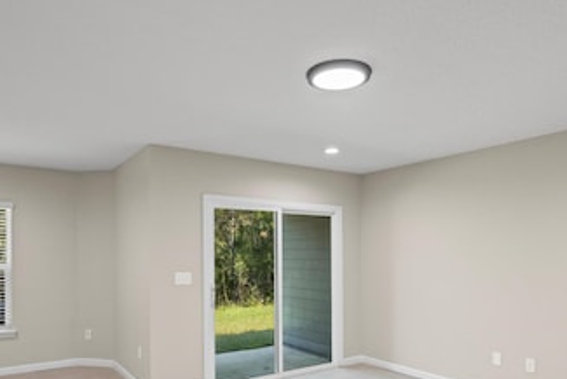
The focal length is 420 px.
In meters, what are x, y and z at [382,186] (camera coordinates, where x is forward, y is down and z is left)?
(5.43, 0.00, -1.25)

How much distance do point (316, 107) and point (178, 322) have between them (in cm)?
244

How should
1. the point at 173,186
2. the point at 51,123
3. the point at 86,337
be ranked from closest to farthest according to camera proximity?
the point at 51,123 < the point at 173,186 < the point at 86,337

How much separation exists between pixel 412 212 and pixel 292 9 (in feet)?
11.5

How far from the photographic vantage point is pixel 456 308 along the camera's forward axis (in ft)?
14.4

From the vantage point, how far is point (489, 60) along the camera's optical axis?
8.21 ft

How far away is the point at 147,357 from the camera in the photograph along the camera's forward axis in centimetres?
390

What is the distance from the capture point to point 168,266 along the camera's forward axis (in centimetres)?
409

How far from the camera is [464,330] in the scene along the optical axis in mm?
4265

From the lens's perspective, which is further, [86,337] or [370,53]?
[86,337]

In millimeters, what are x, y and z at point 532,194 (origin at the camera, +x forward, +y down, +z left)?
(3968, 80, -2291)

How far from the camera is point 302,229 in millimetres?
5522

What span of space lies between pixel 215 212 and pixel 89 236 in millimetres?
1919

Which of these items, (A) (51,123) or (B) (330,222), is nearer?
(A) (51,123)

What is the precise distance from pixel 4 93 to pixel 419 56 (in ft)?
8.59

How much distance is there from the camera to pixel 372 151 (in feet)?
14.7

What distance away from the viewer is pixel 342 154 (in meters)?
4.63

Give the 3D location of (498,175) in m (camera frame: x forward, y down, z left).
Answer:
(4.26, -0.10, -2.10)

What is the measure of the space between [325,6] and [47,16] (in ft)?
4.06

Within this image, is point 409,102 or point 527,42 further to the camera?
point 409,102

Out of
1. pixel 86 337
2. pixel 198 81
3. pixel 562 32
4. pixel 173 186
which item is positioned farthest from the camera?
pixel 86 337

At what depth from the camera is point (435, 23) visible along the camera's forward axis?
2.13 m

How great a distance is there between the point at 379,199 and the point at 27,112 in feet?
12.7
